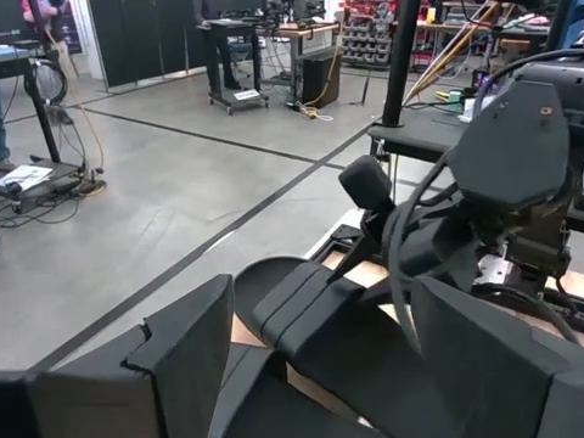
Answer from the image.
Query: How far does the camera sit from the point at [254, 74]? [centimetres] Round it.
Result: ~464 cm
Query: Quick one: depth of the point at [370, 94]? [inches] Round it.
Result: ~197 in
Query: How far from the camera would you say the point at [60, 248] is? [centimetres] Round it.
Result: ~232 cm
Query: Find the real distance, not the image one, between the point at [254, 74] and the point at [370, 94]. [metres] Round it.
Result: ~1.48 m
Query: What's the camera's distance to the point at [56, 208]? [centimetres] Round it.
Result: ~272 cm
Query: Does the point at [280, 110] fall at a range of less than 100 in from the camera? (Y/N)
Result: N
